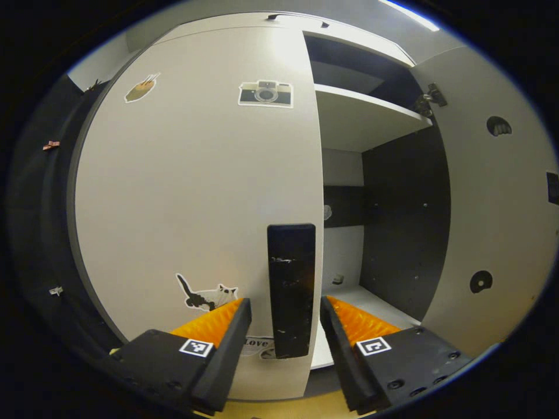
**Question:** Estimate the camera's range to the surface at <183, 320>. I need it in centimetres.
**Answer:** 13.9 cm

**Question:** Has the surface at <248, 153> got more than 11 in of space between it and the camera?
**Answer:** no

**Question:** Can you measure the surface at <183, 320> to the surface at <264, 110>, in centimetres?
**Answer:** 24.5 cm

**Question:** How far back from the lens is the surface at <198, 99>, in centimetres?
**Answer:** 13.5 cm

